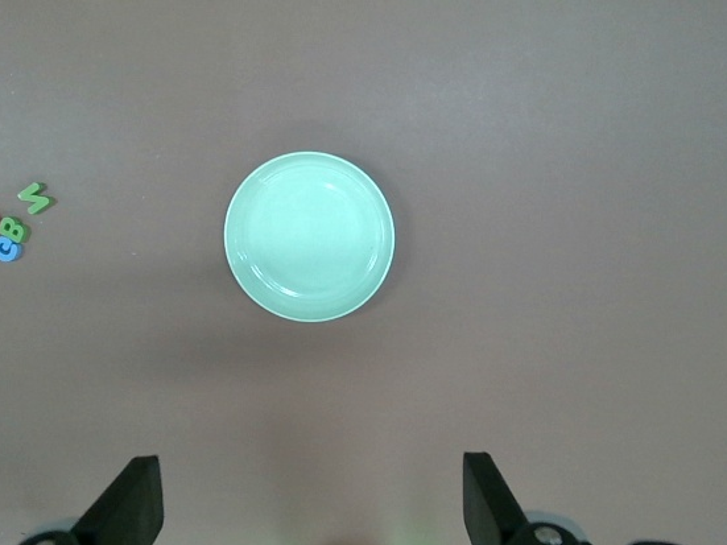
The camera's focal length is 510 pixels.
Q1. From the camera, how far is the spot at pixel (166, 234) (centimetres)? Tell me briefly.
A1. It's roughly 61.9 cm from the lens.

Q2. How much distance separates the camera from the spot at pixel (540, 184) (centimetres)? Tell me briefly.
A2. I'd say 59.6 cm.

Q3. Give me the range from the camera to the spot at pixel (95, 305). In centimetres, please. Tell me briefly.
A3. Roughly 64.0 cm.

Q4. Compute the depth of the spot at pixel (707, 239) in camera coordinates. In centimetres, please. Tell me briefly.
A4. I'd say 60.3 cm.

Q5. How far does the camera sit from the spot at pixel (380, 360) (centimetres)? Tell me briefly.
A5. Roughly 64.3 cm from the viewpoint.

